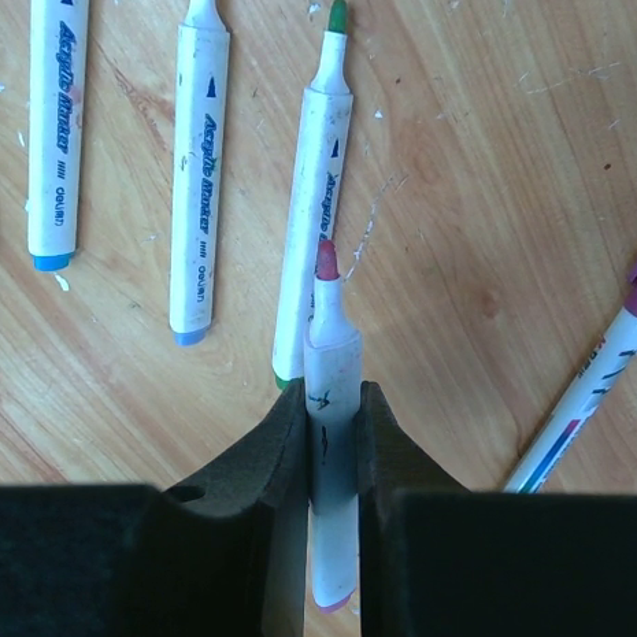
[request] How much more must the gripper move forward for its fingers to be level with the pale violet marker near (x=204, y=40), in centimetres? Answer in JSON.
[reply] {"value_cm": 5.4}
[request] What direction, left or right, puts the gripper in line with the pale violet marker near (x=204, y=40)? Answer in JSON.
[reply] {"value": "left"}
[request] hmm, the white marker near (x=58, y=21)... left of my hand or right? Answer in JSON.
[reply] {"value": "left"}
